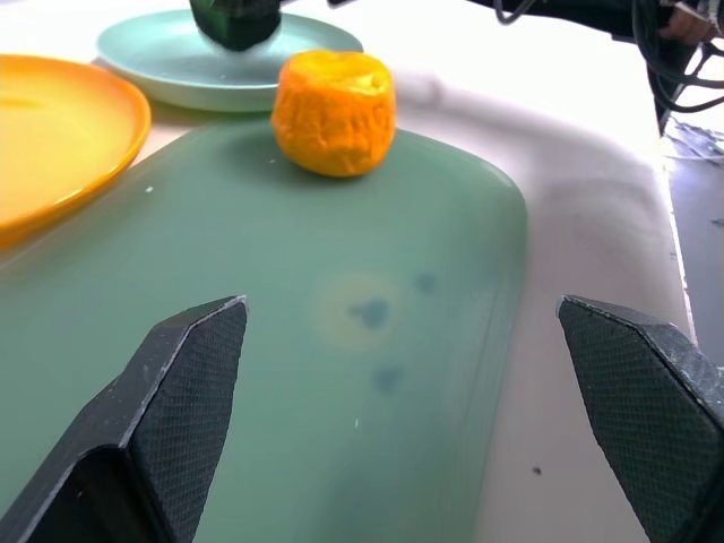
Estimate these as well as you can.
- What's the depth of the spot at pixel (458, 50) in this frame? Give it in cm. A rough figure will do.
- 44 centimeters
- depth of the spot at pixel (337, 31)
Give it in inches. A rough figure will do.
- 15 inches
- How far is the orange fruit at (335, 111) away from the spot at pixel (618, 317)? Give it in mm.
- 182 millimeters
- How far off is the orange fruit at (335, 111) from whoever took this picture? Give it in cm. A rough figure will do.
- 23 centimeters
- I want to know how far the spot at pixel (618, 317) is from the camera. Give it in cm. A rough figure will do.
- 8 centimeters
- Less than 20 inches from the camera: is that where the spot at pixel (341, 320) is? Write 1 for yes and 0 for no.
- 1
